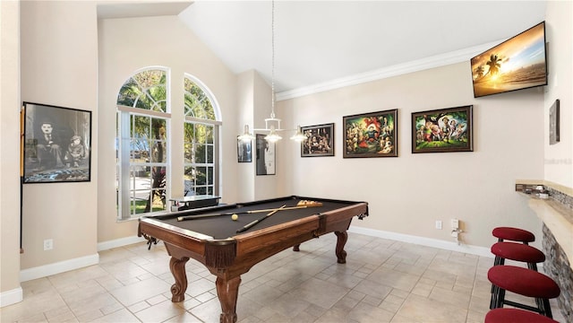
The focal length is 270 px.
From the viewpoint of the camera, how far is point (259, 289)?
9.68 ft

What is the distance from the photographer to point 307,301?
2.69m

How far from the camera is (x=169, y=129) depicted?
5105 mm

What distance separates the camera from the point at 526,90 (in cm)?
358

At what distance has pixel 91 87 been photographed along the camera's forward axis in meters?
3.68

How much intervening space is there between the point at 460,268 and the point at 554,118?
203 centimetres

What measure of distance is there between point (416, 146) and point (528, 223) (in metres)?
1.78

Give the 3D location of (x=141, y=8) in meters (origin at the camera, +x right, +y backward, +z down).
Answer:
(-2.34, -4.28, -2.45)

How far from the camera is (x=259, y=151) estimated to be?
19.9ft

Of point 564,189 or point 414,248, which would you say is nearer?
point 564,189

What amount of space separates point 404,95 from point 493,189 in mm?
1999

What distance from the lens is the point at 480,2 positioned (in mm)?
3369

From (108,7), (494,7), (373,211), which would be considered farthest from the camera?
(373,211)

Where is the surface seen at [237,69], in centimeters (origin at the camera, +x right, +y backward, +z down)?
(-111, -605, -208)

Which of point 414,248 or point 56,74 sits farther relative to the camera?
point 414,248

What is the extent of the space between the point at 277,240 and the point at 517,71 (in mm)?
3537

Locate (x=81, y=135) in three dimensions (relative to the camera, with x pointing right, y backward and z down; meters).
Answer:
(-2.78, -3.60, -0.36)

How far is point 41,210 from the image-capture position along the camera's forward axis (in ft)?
10.8

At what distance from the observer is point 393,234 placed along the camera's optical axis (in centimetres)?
480

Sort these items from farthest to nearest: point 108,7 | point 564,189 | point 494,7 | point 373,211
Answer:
point 373,211 → point 108,7 → point 494,7 → point 564,189

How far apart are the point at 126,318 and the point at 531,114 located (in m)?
5.27

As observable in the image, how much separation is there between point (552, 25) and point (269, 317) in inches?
168

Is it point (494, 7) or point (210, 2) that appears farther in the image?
point (210, 2)
